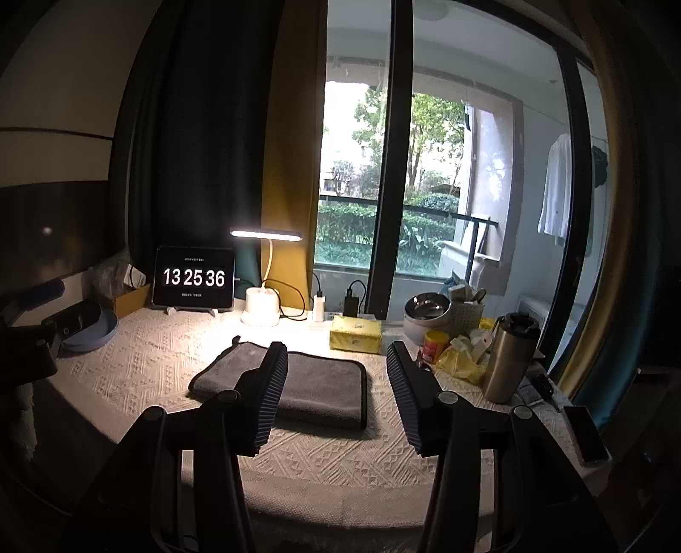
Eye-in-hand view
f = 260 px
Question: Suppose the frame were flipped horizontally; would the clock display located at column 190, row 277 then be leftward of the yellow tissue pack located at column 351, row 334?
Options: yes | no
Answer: no

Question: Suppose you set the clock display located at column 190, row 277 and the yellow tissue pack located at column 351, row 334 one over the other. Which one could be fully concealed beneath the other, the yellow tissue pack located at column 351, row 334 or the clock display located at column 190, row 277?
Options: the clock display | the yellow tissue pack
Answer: the yellow tissue pack

